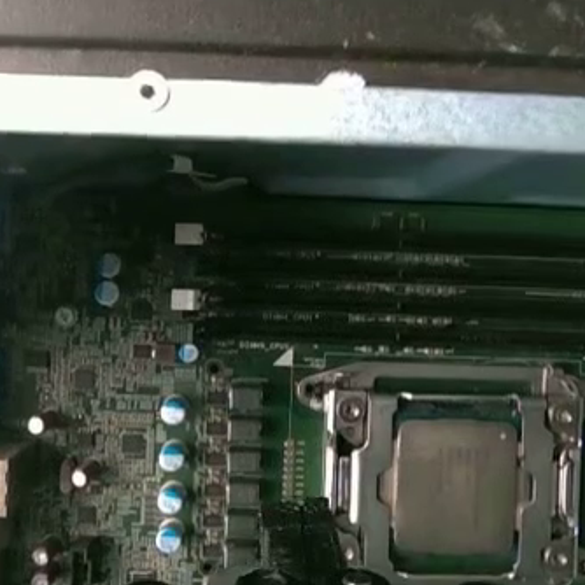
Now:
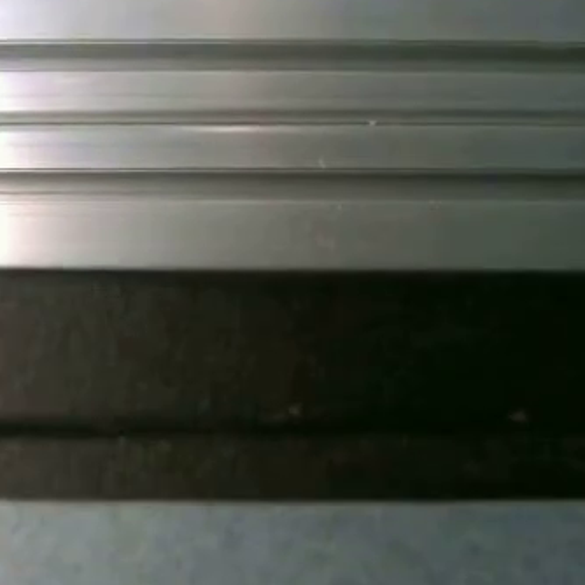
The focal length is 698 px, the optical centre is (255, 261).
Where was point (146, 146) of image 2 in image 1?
hidden
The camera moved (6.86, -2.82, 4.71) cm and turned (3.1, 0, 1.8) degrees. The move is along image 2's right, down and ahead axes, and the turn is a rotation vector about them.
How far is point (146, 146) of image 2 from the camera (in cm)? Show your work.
In image 1: hidden, so can't triangulate
Depth by eye ≈ 21.4 cm
